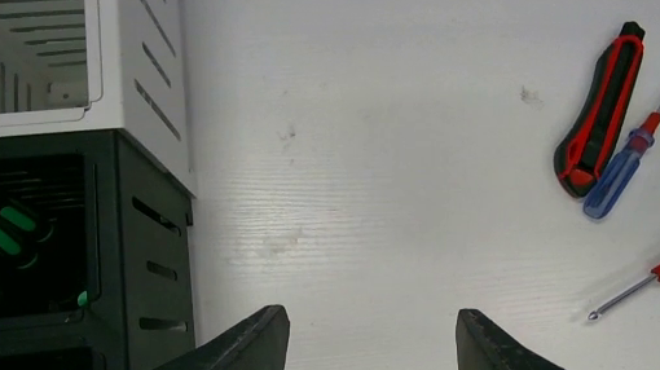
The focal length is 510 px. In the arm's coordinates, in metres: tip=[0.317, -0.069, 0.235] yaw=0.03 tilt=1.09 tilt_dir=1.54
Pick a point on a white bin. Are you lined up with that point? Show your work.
White bin: at (58, 45)
Where the gripper would land, going straight down: (344, 344)
Error right in the picture: about -0.184 m
Error up in the picture: about 0.178 m
Picture right, in the arm's axes = (cos(yaw), sin(yaw)) = (cos(0.03), sin(0.03)) = (1.000, 0.030)
Picture up, in the arm's axes = (-sin(yaw), cos(yaw)) = (-0.030, 1.000)
Move = error right * picture right + error up * picture up = -0.184 * (1.000, 0.030) + 0.178 * (-0.030, 1.000) = (-0.189, 0.172) m
Target = tip + move = (0.317, -0.069) + (-0.189, 0.172) = (0.128, 0.103) m
Distance to move = sqrt((-0.189)^2 + 0.172^2) = 0.256 m
Lined up (within 0.02 m)? 0.256 >= 0.02, so no
